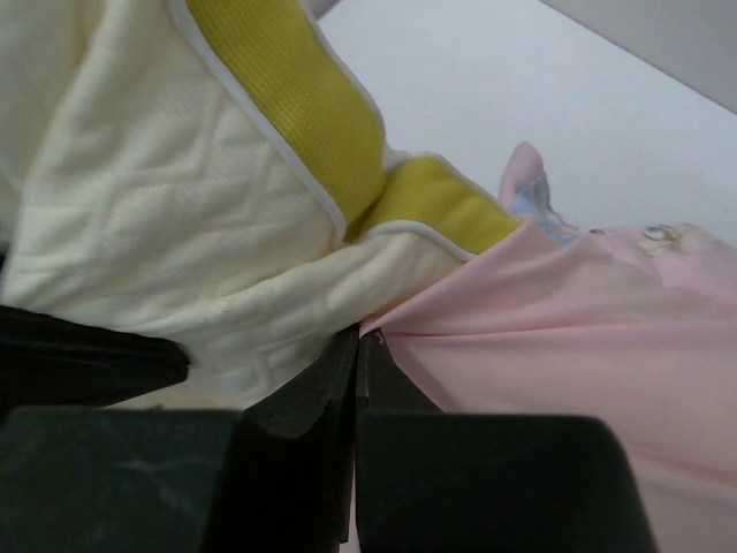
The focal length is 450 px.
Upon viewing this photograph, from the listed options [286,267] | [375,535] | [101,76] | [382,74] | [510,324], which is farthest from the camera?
[382,74]

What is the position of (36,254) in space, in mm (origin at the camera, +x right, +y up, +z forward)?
(-74, 4, 96)

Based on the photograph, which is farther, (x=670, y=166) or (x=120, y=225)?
(x=670, y=166)

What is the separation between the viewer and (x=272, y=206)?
0.364 feet

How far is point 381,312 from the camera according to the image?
14.6 cm

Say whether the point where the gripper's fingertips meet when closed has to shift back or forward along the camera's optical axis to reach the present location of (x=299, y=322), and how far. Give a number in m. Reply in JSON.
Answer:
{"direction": "back", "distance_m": 0.026}

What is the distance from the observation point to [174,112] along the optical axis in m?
0.097

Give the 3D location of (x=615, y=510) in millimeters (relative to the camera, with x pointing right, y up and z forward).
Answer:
(16, -16, 29)

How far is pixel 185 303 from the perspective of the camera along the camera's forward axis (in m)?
0.111

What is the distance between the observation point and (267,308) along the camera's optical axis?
0.380ft

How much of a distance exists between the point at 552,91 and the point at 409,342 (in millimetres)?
407

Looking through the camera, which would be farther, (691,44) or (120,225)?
(691,44)

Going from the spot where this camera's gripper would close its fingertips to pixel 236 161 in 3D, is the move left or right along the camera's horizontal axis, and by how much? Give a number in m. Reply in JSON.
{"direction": "left", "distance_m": 0.027}

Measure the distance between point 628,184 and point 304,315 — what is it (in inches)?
15.64

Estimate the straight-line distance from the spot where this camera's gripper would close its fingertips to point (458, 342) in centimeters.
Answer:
4.2

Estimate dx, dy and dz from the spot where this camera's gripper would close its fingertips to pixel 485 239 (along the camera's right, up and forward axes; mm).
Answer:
(44, 31, 13)

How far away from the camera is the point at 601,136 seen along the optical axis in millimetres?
434

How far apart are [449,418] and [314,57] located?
9.9 cm

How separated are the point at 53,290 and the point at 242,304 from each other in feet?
0.132

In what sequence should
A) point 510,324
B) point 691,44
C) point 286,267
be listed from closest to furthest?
point 286,267 < point 510,324 < point 691,44

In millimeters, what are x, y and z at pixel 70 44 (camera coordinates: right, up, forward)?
(-62, 46, 90)

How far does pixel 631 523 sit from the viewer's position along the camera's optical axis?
29 millimetres

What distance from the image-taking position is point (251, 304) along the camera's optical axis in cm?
11.3

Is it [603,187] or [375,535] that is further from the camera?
[603,187]

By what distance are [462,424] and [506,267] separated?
0.141m

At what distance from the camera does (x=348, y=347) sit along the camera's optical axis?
116 mm

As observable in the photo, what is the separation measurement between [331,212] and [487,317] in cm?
8.2
